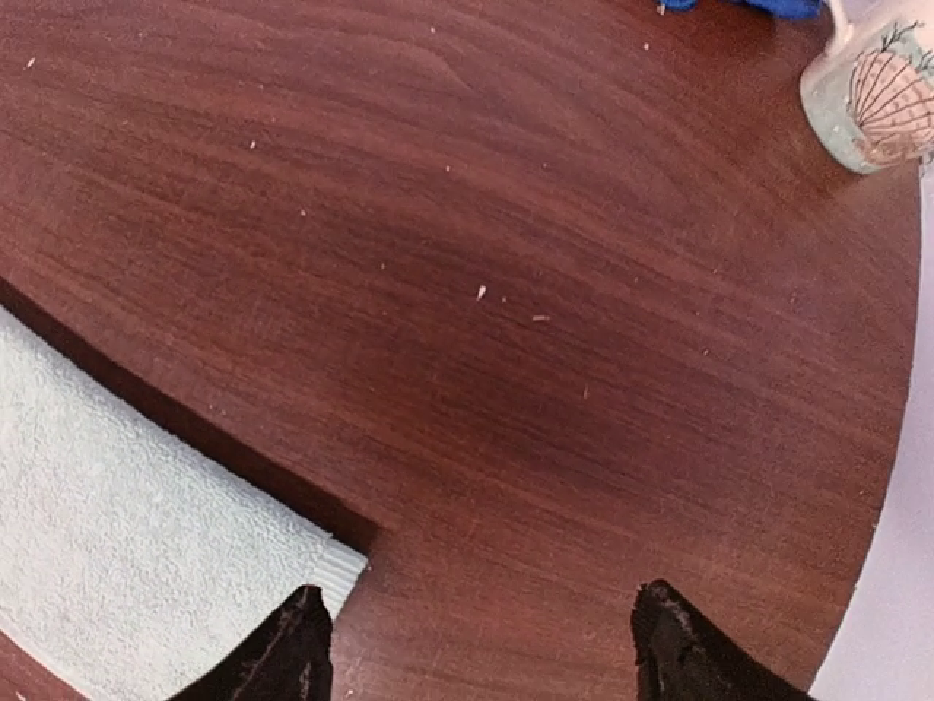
[request] Horizontally in the photo, is the path from the white patterned mug at pixel (867, 88) to the towel at pixel (143, 558) to the right or to the left?
a. right
b. left
[reply] b
[request] Hey, if I nudge the gripper 0.064 metres forward, are the fingertips going to end up short of the white patterned mug at pixel (867, 88)?
a. Yes
b. No
[reply] a
[request] To get the towel at pixel (143, 558) onto the white patterned mug at pixel (867, 88), is the required image direction down or up?
a. down
b. up
[reply] b
